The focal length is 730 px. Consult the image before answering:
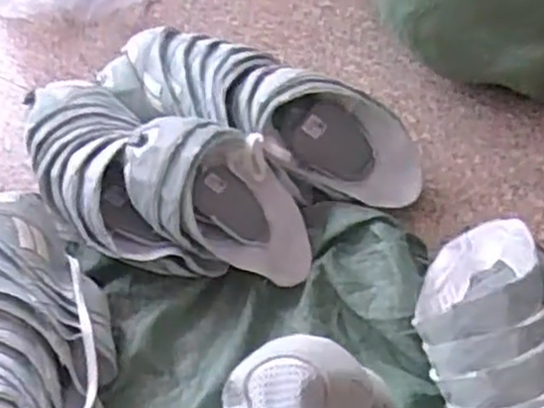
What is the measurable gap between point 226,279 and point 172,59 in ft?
1.120

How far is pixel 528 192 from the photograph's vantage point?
1.058 m

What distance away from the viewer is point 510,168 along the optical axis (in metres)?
1.086

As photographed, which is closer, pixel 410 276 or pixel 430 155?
pixel 410 276

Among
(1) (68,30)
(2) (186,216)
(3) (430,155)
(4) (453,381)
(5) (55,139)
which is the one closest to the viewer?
(4) (453,381)

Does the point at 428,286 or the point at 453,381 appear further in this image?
the point at 428,286

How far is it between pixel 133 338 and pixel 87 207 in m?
0.173

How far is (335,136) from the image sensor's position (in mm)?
1041

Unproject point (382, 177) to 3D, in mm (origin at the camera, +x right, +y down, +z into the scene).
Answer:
(155, -37, 1026)

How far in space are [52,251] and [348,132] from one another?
437mm

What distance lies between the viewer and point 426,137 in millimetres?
1140

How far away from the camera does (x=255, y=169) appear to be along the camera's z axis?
99.5 centimetres

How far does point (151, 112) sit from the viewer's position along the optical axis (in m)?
1.056

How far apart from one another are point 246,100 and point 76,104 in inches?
9.17

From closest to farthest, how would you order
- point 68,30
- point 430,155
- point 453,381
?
point 453,381, point 430,155, point 68,30

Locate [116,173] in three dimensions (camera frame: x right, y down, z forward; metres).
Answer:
(-0.204, -0.040, 0.956)

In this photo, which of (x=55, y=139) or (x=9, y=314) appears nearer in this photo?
(x=9, y=314)

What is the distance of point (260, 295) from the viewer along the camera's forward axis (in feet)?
3.068

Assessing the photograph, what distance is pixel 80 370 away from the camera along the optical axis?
2.730ft

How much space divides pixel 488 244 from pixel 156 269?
43.0cm

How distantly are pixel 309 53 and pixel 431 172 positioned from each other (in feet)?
1.084

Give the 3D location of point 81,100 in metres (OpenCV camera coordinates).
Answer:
(-0.263, -0.143, 1.008)

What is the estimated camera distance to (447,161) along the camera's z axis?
110.4cm
